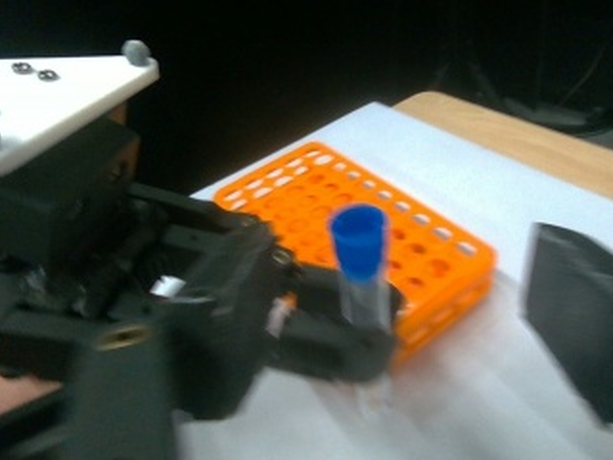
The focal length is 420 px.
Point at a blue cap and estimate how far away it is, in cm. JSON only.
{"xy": [359, 225], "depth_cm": 12.0}
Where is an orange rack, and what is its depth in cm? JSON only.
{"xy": [311, 181], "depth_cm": 38.4}
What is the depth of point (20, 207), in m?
0.110
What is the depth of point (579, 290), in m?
0.079
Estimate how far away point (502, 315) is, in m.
0.293
